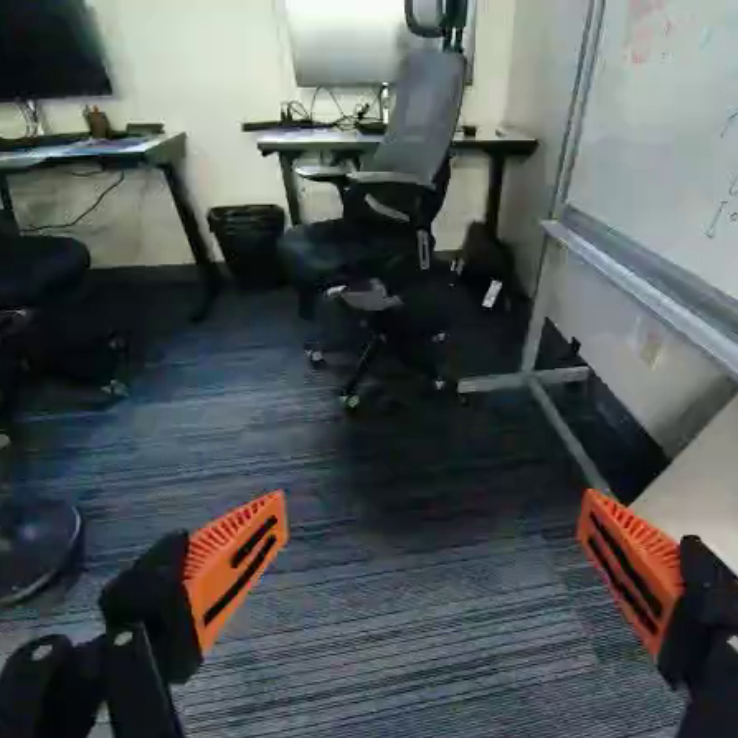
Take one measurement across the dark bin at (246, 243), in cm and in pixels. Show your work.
Actual span ≈ 43.7 cm
Opposite edges: (246, 205), (246, 289)
Apparent span = 289 − 205 = 84 px
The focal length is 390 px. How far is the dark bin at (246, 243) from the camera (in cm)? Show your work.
Distance = focal length × actual span ÷ apparent span = 390 × 43.7 ÷ 84 = 202.9 cm
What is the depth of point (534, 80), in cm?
178.7
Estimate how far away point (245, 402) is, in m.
1.530
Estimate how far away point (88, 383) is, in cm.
150.6
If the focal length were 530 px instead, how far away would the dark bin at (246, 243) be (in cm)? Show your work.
Distance = focal length × actual span ÷ apparent span = 530 × 43.7 ÷ 84 = 275.7 cm
